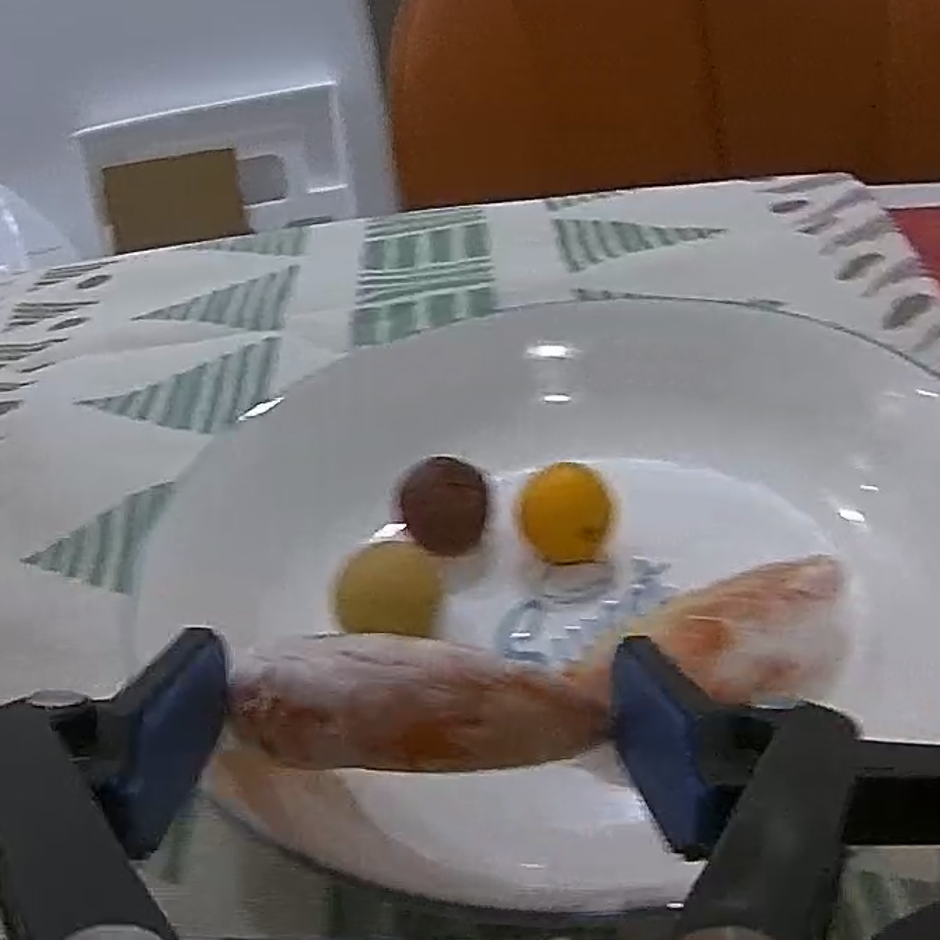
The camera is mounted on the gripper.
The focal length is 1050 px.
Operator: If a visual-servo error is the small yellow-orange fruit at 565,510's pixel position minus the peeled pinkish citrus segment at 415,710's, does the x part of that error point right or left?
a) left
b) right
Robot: b
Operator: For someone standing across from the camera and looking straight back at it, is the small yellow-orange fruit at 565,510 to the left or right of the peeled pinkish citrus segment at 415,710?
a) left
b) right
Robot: a
